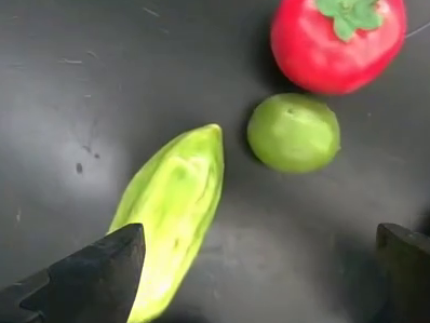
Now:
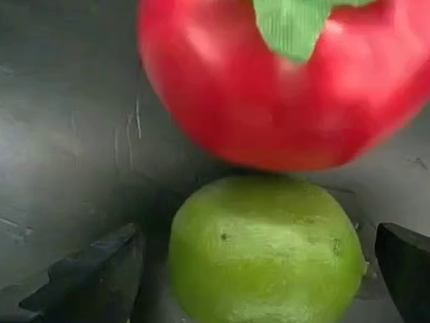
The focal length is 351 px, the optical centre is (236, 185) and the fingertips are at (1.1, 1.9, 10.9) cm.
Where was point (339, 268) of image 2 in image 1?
[331, 137]
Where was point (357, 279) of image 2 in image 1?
[336, 147]
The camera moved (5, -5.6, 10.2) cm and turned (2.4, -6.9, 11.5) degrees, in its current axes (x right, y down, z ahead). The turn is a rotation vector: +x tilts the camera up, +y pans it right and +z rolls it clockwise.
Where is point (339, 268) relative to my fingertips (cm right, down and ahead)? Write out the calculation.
Match in image 1: (331, 137)
Lens distortion: small
With the camera's turn undone = (331, 137) rotated by (-2.4, 6.9, -11.5) degrees = (366, 127)
Shift in y = 127 - 268 = -141 px
Pixels from centre = 127 - 185 = -58 px
Depth = (focal length * move down - pixels from centre * move ahead) / shift = (351 * (-5.6) - (-58) * 10.2) / (-141) = (-1965.6 - (-591.6)) / (-141) = -1374 / (-141) = 9.7 cm
Right of the camera = (x - centre x) * depth / focal length = (339 - 236) * 9.7 / 351 = 2.8 cm
Down from the camera = (y - centre y) * depth / focal length = (268 - 185) * 9.7 / 351 = 2.3 cm
From the fingertips = (right, down, depth) - fingertips = (2.8, 2.3, 9.7) - (1.1, 1.9, 10.9) = (1.7, 0.4, -1.2) cm
Between the fingers? yes
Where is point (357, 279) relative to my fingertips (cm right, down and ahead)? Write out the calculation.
Match in image 1: (336, 147)
Lens distortion: small
With the camera's turn undone = (336, 147) rotated by (-2.4, 6.9, -11.5) degrees = (374, 136)
Shift in y = 136 - 279 = -143 px
Pixels from centre = 136 - 185 = -49 px
Depth = (focal length * move down - pixels from centre * move ahead) / shift = (351 * (-5.6) - (-49) * 10.2) / (-143) = (-1965.6 - (-499.8)) / (-143) = -1465.8 / (-143) = 10.3 cm
Right of the camera = (x - centre x) * depth / focal length = (357 - 236) * 10.3 / 351 = 3.6 cm
Down from the camera = (y - centre y) * depth / focal length = (279 - 185) * 10.3 / 351 = 2.8 cm
From the fingertips = (right, down, depth) - fingertips = (3.6, 2.8, 10.3) - (1.1, 1.9, 10.9) = (2.5, 0.9, -0.6) cm
Between the fingers? maybe
